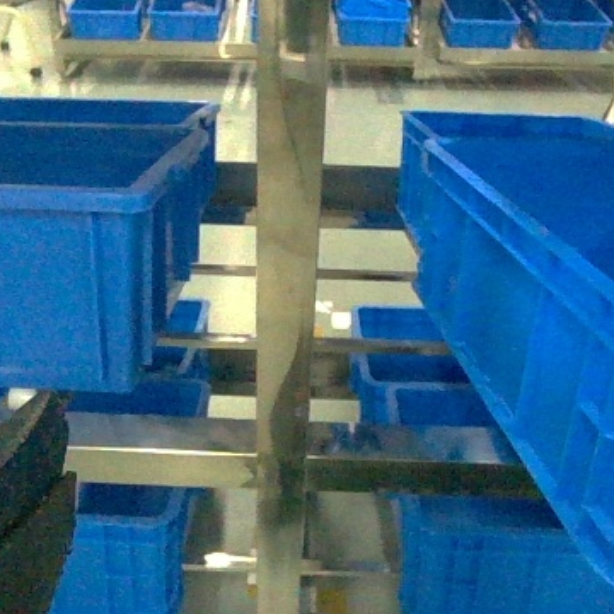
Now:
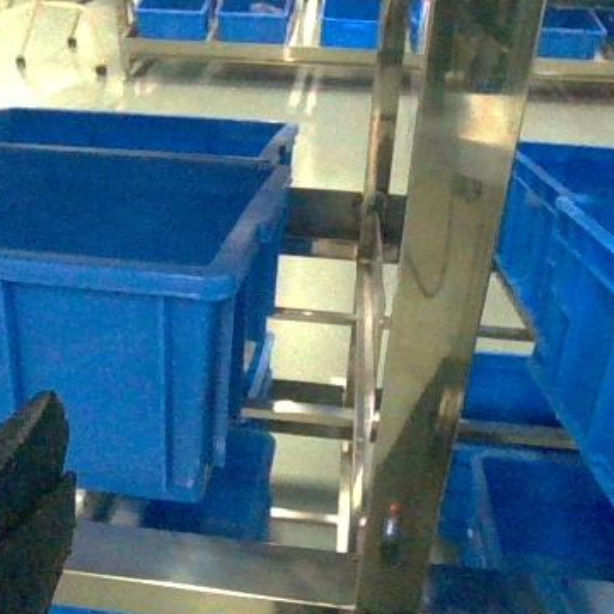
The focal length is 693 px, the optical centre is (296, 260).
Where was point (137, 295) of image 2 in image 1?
[69, 213]
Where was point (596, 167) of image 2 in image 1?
[487, 132]
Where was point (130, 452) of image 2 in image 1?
[71, 351]
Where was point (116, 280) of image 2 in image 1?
[52, 200]
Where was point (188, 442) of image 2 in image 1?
[119, 339]
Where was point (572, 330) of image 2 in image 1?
[439, 245]
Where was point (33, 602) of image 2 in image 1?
on the gripper
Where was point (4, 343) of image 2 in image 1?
out of view
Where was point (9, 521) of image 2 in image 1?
on the gripper
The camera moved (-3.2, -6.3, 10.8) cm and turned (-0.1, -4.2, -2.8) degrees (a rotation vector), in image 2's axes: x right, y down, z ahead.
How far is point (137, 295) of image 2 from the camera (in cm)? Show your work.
Match in image 1: (69, 213)
Lens distortion: small
Corrected for the turn = (69, 213) rotated by (0.1, 4.2, 2.8) degrees = (127, 203)
Shift in y = 203 - 295 = -92 px
Pixels from centre = 203 - 260 = -57 px
Depth = (focal length * move down - pixels from centre * move ahead) / shift = (693 * (-6.3) - (-57) * 10.8) / (-92) = (-4365.9 - (-615.6)) / (-92) = -3750.3 / (-92) = 40.8 cm
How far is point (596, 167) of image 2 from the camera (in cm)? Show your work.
Match in image 1: (487, 132)
Lens distortion: small
Corrected for the turn = (487, 132) rotated by (0.1, 4.2, 2.8) degrees = (549, 139)
Shift in x = 549 - 596 = -47 px
Pixels from centre = 549 - 296 = 253 px
Depth = (focal length * move right - pixels from centre * move ahead) / shift = (693 * (-3.2) - 253 * 10.8) / (-47) = (-2217.6 - 2732.4) / (-47) = -4950 / (-47) = 105.3 cm
